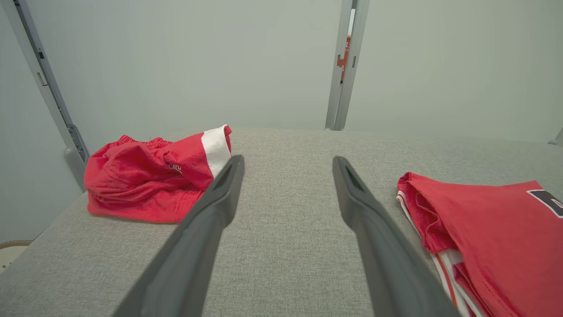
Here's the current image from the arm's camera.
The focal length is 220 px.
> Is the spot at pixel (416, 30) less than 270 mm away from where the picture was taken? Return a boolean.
false
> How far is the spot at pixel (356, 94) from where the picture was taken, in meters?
~0.759 m
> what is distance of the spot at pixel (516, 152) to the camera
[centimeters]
~43.3 cm
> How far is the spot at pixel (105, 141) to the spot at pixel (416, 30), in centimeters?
~118.3 cm
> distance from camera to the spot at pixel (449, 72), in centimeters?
~71.9 cm
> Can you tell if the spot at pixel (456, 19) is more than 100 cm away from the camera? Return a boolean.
false
